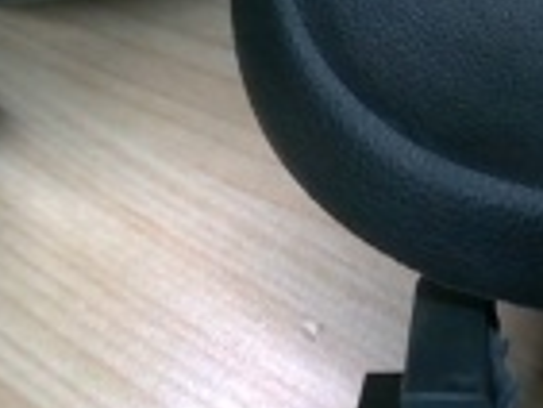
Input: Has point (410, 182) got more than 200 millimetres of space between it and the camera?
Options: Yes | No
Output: No
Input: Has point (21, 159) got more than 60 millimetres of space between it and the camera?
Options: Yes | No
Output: Yes
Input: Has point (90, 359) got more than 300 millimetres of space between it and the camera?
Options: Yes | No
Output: No
